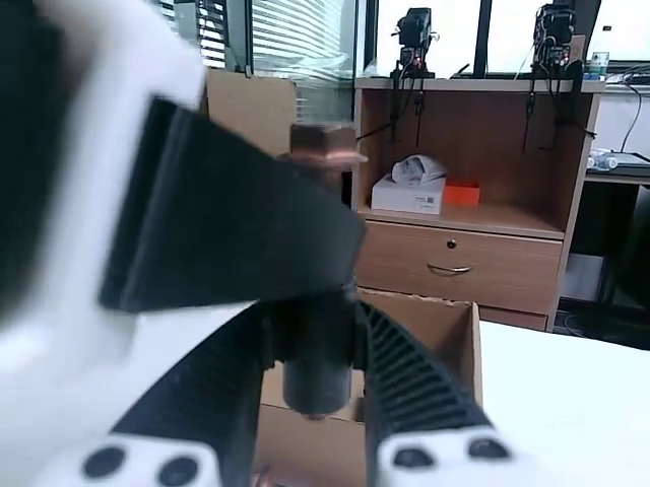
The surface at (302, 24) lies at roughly 121 cm from the camera.
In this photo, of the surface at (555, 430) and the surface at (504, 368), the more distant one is the surface at (504, 368).
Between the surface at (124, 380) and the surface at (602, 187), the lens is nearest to the surface at (124, 380).
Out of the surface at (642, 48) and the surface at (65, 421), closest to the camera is the surface at (65, 421).
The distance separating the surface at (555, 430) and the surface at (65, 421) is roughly 29 cm.
